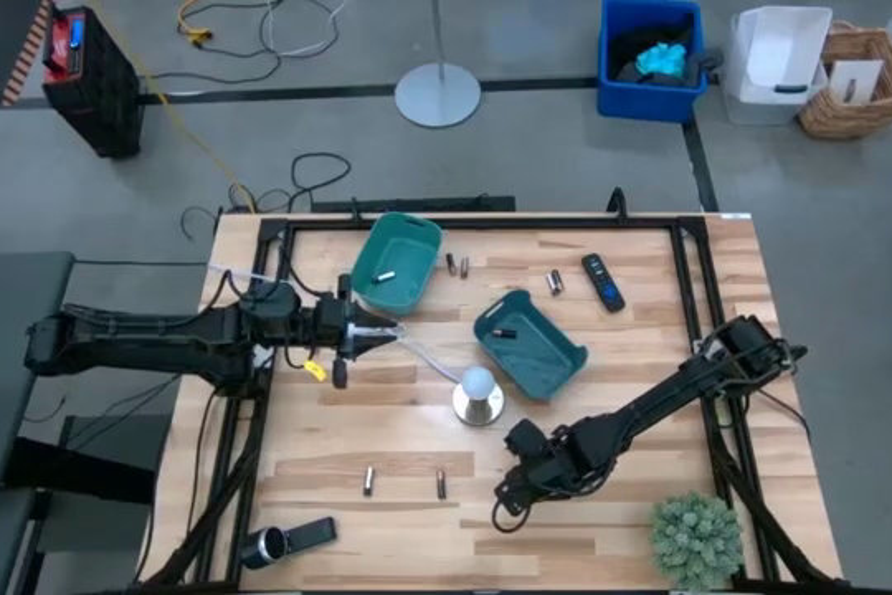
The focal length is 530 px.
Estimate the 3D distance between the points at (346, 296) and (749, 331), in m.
0.60
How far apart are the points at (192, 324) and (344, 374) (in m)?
0.23
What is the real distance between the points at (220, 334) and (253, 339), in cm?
5.5
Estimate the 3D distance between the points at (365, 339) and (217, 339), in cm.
21.5
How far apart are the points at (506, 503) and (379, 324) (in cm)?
35.1
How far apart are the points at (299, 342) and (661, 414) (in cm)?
53.7
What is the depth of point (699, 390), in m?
0.65
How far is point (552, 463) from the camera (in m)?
0.76
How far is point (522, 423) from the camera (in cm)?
88.2
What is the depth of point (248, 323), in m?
0.78
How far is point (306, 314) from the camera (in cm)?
81.7
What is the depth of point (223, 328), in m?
0.79
